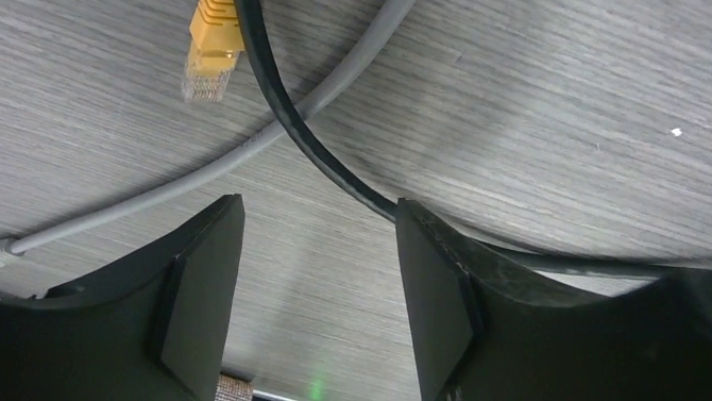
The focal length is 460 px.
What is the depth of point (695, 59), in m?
0.115
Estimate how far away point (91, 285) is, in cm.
7.3
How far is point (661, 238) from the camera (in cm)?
16.6
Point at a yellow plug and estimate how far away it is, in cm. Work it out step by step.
Position in the image: (218, 45)
Endpoints: (190, 27), (240, 33)
Apparent size = √((240 − 190)² + (33 − 27)²) = 50 px
Actual size ≈ 1.3 cm
Distance = focal length × actual size ÷ apparent size = 460 × 1.3 ÷ 50 = 12.0 cm
